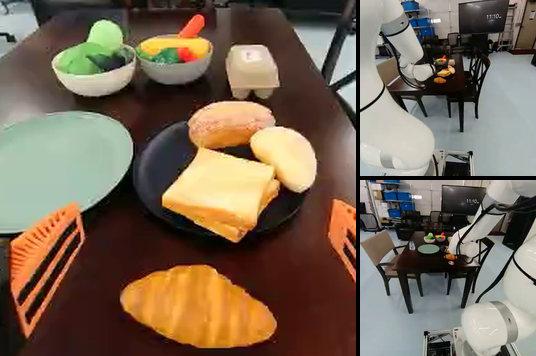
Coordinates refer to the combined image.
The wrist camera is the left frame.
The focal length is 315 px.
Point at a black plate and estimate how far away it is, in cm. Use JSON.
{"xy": [269, 215], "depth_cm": 38.7}
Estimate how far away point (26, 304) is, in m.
0.126
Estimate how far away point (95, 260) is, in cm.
35.4
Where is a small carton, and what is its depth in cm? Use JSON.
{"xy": [252, 70], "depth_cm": 59.7}
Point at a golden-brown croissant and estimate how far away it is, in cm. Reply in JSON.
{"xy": [196, 309], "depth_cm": 26.9}
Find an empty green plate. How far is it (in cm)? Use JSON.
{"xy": [36, 171], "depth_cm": 45.0}
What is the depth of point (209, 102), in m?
0.626
